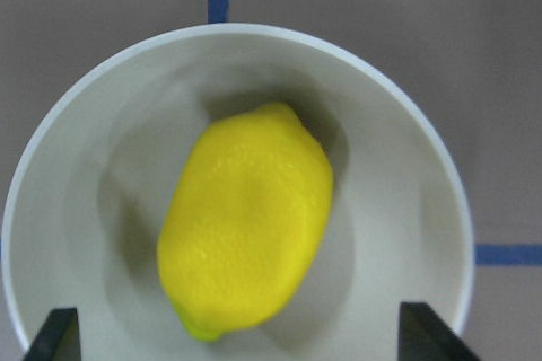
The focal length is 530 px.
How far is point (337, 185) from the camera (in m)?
0.223
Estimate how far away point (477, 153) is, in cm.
22.9
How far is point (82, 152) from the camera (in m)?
0.198
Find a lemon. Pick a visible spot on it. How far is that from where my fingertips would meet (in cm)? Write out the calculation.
Where the fingertips would meet: at (235, 317), depth ≈ 16.0 cm
Lemon: at (245, 221), depth ≈ 18.1 cm
Forward = object depth - fingertip depth = 18.1 - 16.0 = 2.1 cm
Right of the fingertips ≈ 0.5 cm
Down from the fingertips ≈ -2.6 cm
Straight-line distance = sqrt(forward^2 + right^2 + down^2) = sqrt(2.1^2 + 0.5^2 + (-2.6)^2) = 3.4 cm
